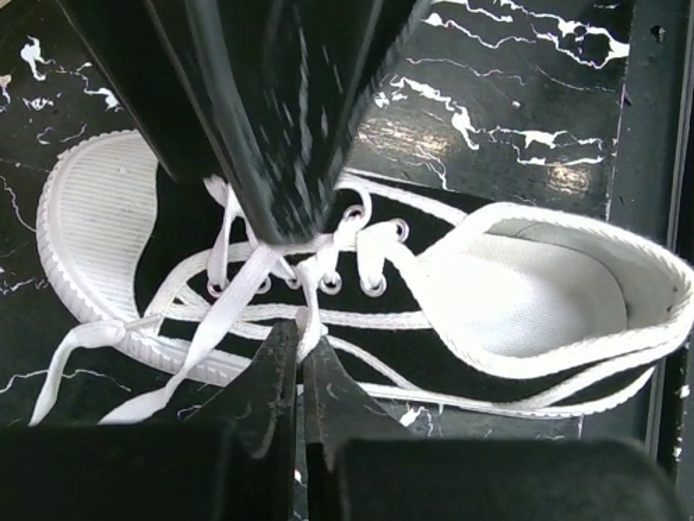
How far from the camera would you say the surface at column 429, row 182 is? Approximately 26.2 centimeters.
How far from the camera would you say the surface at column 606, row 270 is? Approximately 21.8 centimeters.
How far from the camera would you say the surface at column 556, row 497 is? Approximately 3.3 centimeters.
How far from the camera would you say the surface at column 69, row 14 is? Approximately 8.8 centimeters.
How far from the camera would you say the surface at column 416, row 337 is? Approximately 17.3 centimeters.
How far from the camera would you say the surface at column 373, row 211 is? Approximately 18.2 centimeters.
